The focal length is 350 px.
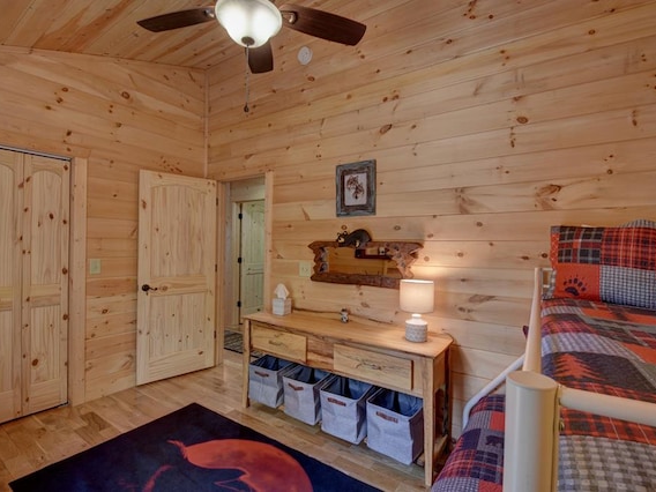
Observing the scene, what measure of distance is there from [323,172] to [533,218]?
1578 millimetres

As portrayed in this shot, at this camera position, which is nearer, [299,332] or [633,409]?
[633,409]

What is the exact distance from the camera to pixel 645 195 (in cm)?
190

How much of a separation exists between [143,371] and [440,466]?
262 cm

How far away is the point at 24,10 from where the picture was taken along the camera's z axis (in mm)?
2132

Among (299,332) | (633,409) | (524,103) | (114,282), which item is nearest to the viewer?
(633,409)

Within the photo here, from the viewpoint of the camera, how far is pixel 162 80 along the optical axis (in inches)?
136

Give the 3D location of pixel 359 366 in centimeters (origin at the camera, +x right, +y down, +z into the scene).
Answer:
(20, 79, 233)

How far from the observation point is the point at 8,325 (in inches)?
100

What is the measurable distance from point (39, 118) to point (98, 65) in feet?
2.29

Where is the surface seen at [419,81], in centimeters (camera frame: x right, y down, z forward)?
(64, -116, 254)

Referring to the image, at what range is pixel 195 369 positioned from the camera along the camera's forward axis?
361cm

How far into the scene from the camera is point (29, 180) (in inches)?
103

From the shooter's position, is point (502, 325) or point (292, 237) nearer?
point (502, 325)

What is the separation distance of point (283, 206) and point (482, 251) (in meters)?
1.74

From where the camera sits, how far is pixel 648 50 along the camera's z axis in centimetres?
190

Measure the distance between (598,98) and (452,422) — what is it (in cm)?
214

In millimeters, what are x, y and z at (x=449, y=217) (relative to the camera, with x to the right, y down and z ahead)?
(819, -191, 2437)

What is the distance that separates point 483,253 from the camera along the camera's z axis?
2.32m

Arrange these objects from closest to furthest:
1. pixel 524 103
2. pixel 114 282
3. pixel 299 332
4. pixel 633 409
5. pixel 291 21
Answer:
pixel 633 409 < pixel 291 21 < pixel 524 103 < pixel 299 332 < pixel 114 282

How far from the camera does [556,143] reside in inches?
82.9

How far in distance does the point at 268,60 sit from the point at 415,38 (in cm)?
113

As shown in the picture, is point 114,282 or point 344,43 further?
point 114,282
